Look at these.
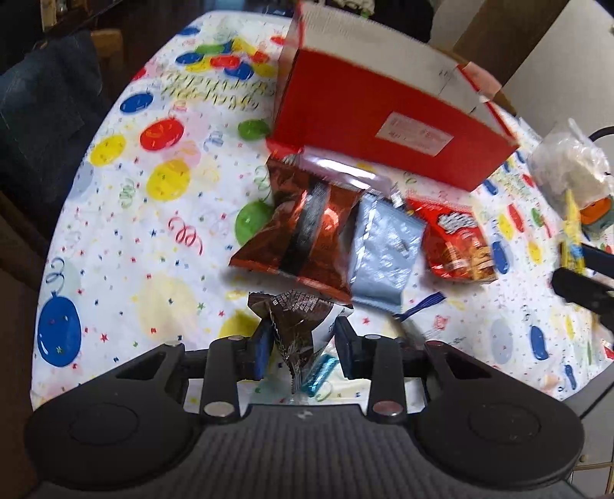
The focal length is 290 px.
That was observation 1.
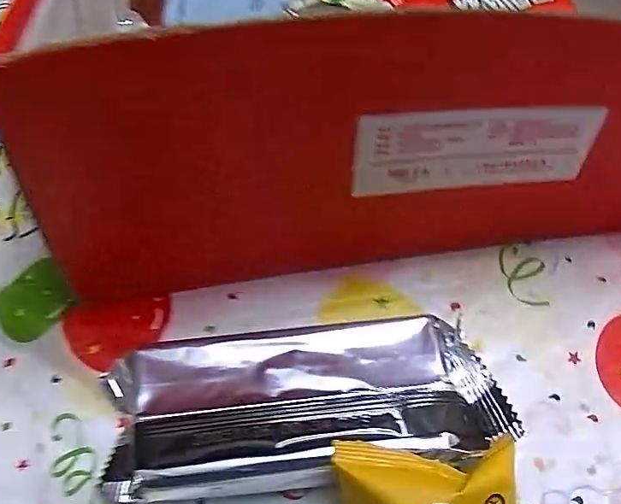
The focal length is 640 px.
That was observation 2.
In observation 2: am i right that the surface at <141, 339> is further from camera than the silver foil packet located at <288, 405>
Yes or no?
Yes
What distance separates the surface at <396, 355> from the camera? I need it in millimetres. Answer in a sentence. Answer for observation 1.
Relative to the camera, the surface at <396, 355> sits at a depth of 89 mm.
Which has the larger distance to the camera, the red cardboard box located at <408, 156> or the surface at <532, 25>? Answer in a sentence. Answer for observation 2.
Seen from the camera, of the red cardboard box located at <408, 156> and the surface at <532, 25> the further one is the red cardboard box located at <408, 156>.
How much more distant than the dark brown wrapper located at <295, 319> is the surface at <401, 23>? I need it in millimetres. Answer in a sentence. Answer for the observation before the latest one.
The offset in depth of the surface at <401, 23> relative to the dark brown wrapper located at <295, 319> is 1260 mm.
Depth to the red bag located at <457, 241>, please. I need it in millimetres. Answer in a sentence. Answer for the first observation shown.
The red bag located at <457, 241> has a depth from the camera of 248 mm.
